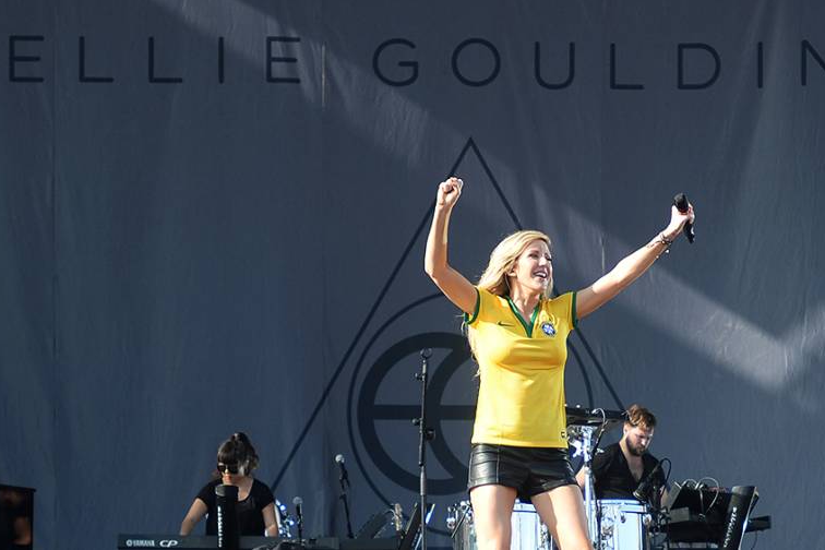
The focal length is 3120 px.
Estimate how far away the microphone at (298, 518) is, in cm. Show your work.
Opposite edges: (297, 496), (299, 540)
Actual span parallel to the image plane ≈ 19.9 cm
Apparent span = √((299 − 297)² + (540 − 496)²) = 44 px
Depth = focal length × actual span / apparent span = 3120 × 19.9 / 44 = 1411.1 cm
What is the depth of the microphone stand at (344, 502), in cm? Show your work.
Opposite edges: (341, 458), (350, 538)
Actual span parallel to the image plane ≈ 41.0 cm
Apparent span = √((350 − 341)² + (538 − 458)²) = 81 px
Depth = focal length × actual span / apparent span = 3120 × 41.0 / 81 = 1579.3 cm
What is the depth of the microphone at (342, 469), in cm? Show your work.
Opposite edges: (337, 453), (346, 490)
Actual span parallel to the image plane ≈ 19.0 cm
Apparent span = √((346 − 337)² + (490 − 453)²) = 38 px
Depth = focal length × actual span / apparent span = 3120 × 19.0 / 38 = 1560.0 cm
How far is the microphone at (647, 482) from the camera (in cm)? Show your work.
Opposite edges: (659, 462), (642, 501)
Actual span parallel to the image plane ≈ 21.2 cm
Apparent span = √((659 − 642)² + (501 − 462)²) = 43 px
Depth = focal length × actual span / apparent span = 3120 × 21.2 / 43 = 1538.2 cm
